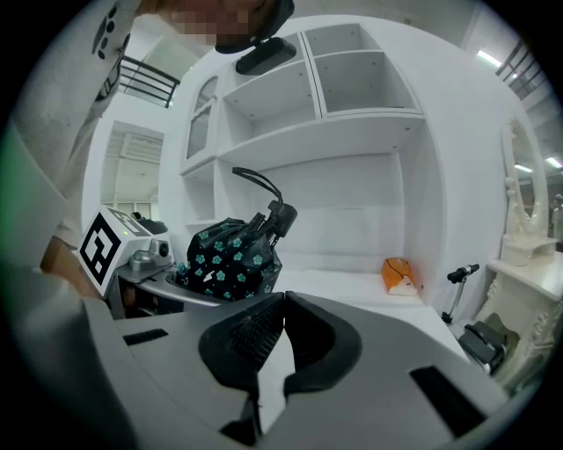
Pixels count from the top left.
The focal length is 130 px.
Operator: Please compute the straight-line distance between the spot at pixel (211, 207) and the spot at pixel (367, 211). (in millimeters)
Robot: 826
Operator: Seen from the camera, which is farther off, the spot at pixel (324, 289) or the spot at pixel (345, 244)?
Robot: spot at pixel (345, 244)
Operator: What's the depth of the spot at pixel (279, 209) in this frame? (in millimeters)
Robot: 158
Operator: What's the distance between the spot at pixel (361, 120) and the spot at pixel (324, 289)? (in millimeters)
Robot: 568
Operator: please estimate depth for the spot at pixel (367, 211)
(in millimeters)
Robot: 504
Operator: Length of the straight line joining the spot at pixel (345, 244) and the spot at pixel (303, 228)? (in millimeters)
Robot: 202
Operator: What's the range from the camera to the spot at pixel (361, 120)? (in millimeters)
Robot: 290
Operator: What depth would a depth sensor at the camera report for the spot at pixel (303, 228)? (in millimeters)
Robot: 610
